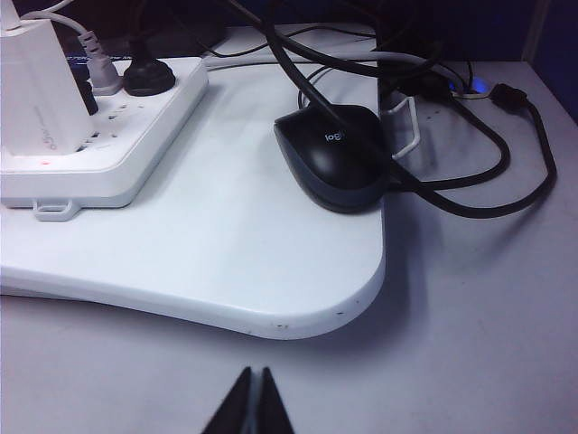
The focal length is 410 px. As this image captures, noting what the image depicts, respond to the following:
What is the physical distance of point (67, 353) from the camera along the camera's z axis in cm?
23.6

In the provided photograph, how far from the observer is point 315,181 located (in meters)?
0.224

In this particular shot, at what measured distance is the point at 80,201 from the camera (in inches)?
9.55

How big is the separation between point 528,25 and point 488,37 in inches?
1.76

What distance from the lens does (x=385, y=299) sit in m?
0.254

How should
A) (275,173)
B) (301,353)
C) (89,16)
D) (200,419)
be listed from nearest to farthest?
1. (200,419)
2. (301,353)
3. (275,173)
4. (89,16)

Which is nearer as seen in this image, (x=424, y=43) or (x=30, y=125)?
(x=30, y=125)

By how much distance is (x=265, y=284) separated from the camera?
193 mm

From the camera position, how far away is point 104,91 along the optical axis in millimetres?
310

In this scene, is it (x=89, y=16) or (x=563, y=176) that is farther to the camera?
(x=89, y=16)

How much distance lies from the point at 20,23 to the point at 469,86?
422 millimetres

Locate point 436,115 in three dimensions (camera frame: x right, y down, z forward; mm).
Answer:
(145, -102, 419)

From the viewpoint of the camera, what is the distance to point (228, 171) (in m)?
0.271

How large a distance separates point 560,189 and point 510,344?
15.6 centimetres

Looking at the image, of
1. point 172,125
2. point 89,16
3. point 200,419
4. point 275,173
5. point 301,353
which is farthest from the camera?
point 89,16

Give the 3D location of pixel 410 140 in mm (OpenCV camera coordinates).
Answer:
(103, -66, 363)

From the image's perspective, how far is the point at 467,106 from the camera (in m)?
0.430

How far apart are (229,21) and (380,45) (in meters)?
0.205

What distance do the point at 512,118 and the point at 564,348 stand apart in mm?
257

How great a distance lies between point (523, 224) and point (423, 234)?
2.80 inches

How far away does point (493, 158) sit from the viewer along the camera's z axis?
0.356 meters

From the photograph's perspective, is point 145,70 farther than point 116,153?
Yes

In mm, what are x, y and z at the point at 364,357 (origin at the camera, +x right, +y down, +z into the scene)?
(38, 77, 225)
